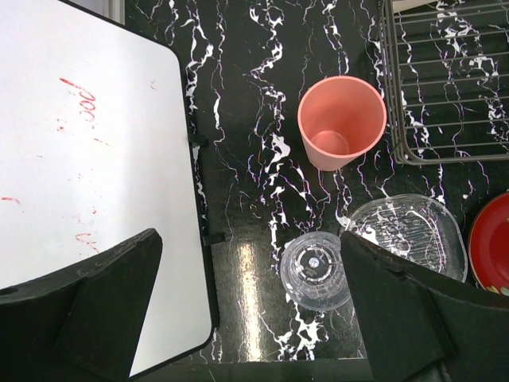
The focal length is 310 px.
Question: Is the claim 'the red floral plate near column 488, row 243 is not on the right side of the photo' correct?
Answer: no

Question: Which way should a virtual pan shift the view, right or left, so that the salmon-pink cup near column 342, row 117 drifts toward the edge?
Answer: left

